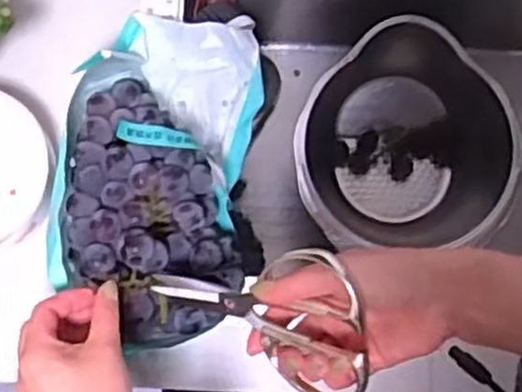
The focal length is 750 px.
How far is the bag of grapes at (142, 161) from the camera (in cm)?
62.6
